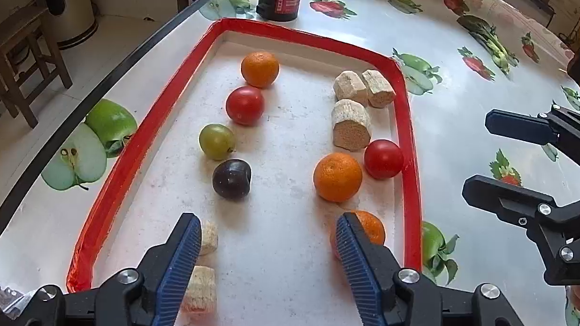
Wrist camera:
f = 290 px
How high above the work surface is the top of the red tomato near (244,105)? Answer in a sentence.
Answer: The top of the red tomato near (244,105) is 2.6 cm above the work surface.
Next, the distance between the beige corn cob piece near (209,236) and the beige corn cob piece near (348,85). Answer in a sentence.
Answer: Going straight from the beige corn cob piece near (209,236) to the beige corn cob piece near (348,85) covers 17.8 cm.
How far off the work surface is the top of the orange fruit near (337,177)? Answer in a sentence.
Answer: Measured up from the work surface, the highest point of the orange fruit near (337,177) is at 3.0 cm.
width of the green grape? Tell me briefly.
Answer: Width-wise, the green grape comes in at 2.6 cm.
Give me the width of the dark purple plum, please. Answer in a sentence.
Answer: To fit around the dark purple plum, the fingers should spread 2.5 cm.
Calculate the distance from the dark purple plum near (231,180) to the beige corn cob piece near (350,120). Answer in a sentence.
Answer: The actual distance between the dark purple plum near (231,180) and the beige corn cob piece near (350,120) is close to 10.3 cm.
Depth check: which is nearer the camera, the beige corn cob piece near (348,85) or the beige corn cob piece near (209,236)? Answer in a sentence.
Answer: Out of the beige corn cob piece near (348,85) and the beige corn cob piece near (209,236), closest to the camera is the beige corn cob piece near (209,236).
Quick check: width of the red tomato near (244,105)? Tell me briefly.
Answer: Edge to edge, the red tomato near (244,105) spans 3.0 cm.
